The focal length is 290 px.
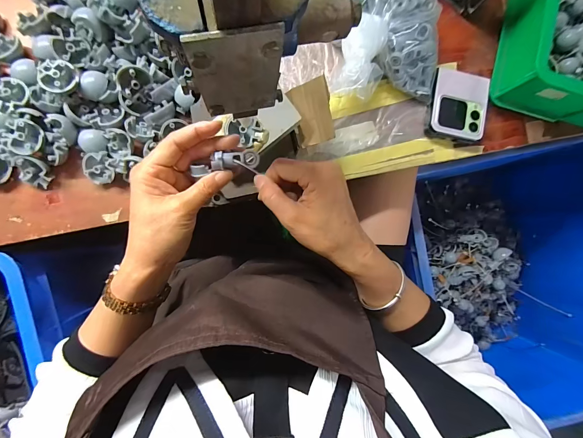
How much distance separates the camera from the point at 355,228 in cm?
25.6

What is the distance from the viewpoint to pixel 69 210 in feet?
1.134

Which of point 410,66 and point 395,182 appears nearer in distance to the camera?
point 410,66

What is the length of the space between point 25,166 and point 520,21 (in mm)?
665

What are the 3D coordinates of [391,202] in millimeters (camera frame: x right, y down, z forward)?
(162, -26, 472)

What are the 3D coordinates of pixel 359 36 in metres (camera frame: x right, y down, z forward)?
(0.081, -0.216, 0.349)

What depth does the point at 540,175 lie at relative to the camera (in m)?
0.717

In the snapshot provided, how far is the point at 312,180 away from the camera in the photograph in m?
0.242

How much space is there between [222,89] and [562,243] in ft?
2.881

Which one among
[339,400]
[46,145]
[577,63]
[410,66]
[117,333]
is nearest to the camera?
[339,400]

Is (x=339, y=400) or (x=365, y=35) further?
(x=365, y=35)

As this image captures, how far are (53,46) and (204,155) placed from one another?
0.239 m

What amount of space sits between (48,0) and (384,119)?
436 millimetres

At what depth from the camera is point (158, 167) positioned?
242 mm

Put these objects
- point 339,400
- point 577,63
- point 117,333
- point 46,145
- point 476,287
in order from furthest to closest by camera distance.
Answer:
point 476,287 → point 577,63 → point 46,145 → point 117,333 → point 339,400

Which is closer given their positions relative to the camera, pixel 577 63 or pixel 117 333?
pixel 117 333

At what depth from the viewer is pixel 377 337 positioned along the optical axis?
23.4 cm

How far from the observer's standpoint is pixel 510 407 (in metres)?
0.230

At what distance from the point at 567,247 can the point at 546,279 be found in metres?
0.106

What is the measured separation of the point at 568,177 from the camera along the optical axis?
67.1 cm

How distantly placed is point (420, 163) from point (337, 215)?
23.0 centimetres

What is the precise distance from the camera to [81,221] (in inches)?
13.67

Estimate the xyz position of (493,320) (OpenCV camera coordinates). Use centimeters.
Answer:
(59.1, 29.7, 84.8)
